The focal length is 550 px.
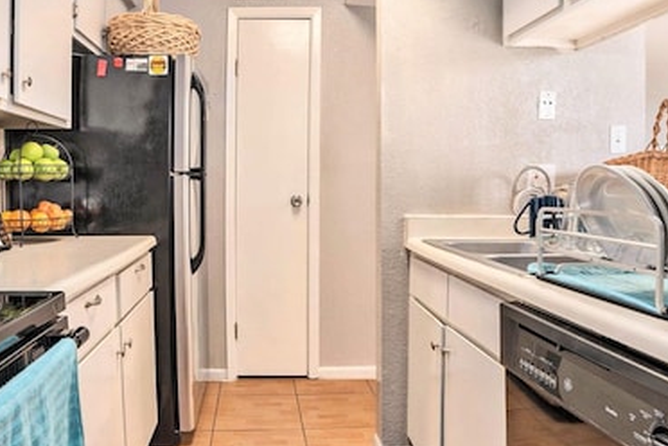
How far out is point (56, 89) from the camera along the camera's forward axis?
1.87m

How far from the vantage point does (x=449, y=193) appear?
2.26 meters

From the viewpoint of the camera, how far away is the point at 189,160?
7.53ft

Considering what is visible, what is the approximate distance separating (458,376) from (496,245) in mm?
585

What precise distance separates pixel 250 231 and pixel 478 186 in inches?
54.7

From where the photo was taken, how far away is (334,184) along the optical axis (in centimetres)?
320

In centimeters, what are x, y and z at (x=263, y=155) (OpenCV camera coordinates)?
(-41, -39, 313)

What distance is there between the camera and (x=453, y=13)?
2.23 metres

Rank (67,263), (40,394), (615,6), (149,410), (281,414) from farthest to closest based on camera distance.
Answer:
(281,414)
(149,410)
(615,6)
(67,263)
(40,394)

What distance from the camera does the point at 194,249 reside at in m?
2.45

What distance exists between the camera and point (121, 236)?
2.15 metres

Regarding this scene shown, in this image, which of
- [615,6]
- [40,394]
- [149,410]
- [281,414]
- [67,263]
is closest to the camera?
[40,394]

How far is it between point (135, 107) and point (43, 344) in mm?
1390

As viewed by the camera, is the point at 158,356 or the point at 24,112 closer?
the point at 24,112

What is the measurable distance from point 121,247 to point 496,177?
145 cm

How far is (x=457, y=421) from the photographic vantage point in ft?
5.55

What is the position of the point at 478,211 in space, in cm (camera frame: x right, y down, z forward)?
(55, -5, 227)

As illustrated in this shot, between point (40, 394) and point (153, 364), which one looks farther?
point (153, 364)

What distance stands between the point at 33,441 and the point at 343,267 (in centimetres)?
247

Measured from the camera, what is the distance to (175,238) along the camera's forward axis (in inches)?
87.5

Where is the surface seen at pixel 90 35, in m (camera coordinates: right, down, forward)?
(-1.05, -0.81, 2.24)

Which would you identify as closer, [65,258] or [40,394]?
[40,394]

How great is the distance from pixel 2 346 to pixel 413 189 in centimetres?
166
